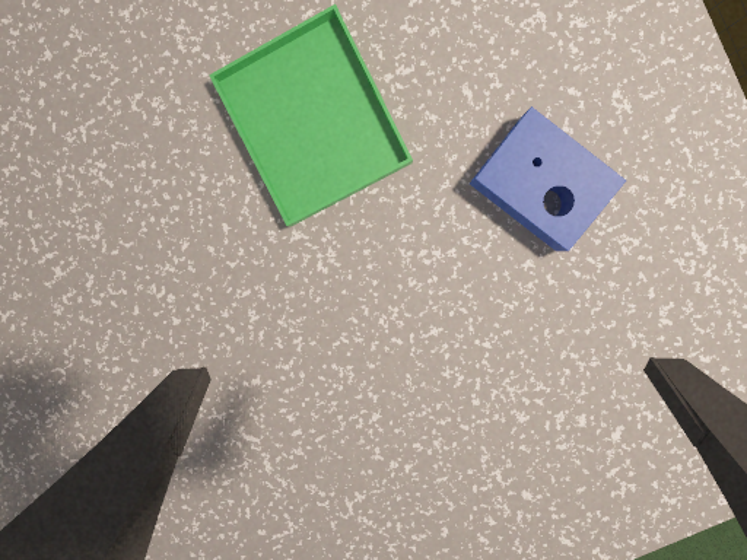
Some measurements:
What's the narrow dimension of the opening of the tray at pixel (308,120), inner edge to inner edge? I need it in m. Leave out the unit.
0.116

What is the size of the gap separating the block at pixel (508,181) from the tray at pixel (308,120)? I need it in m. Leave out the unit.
0.053

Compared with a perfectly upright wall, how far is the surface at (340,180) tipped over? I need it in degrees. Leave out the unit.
90

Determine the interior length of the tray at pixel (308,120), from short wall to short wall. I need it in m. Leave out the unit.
0.137

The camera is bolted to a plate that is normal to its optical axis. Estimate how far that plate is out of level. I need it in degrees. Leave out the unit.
5

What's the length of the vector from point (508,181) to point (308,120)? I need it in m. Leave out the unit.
0.179

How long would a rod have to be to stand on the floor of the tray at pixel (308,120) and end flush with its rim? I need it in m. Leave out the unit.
0.012

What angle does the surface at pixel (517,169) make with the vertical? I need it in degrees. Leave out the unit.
90

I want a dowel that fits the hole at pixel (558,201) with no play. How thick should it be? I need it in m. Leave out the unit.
0.025

